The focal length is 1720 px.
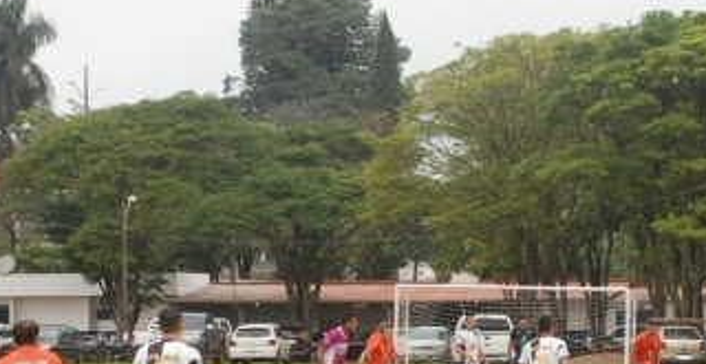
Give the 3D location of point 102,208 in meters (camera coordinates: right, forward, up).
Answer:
(-10.89, 75.21, -1.16)

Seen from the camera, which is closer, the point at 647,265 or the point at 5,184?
the point at 647,265

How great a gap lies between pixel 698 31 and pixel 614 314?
11.9 metres

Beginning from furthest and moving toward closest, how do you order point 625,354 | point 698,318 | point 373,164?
point 373,164
point 698,318
point 625,354

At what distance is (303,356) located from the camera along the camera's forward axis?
66994 millimetres

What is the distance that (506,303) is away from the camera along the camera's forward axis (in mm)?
59221

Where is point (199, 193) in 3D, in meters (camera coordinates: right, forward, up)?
(-6.73, 75.84, -0.49)

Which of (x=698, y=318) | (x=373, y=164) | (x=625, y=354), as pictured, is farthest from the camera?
(x=373, y=164)

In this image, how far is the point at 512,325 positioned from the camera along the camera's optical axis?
176ft

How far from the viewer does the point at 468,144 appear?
67.6 metres

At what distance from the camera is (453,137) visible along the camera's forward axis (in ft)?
222

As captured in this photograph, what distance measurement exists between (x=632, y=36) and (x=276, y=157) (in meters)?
21.2

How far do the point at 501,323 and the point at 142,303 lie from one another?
27.2 m

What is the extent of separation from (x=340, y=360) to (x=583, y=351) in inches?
952

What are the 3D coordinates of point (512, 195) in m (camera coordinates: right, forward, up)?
(5.94, 63.92, -0.49)

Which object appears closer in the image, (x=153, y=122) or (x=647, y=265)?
(x=647, y=265)

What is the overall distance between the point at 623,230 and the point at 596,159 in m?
5.11

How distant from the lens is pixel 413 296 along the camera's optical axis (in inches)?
2015

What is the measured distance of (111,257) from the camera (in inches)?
2884

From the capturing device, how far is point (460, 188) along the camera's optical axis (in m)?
67.5

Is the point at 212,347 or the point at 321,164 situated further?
the point at 321,164

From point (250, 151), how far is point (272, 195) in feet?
14.6

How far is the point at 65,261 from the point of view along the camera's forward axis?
77.2 metres
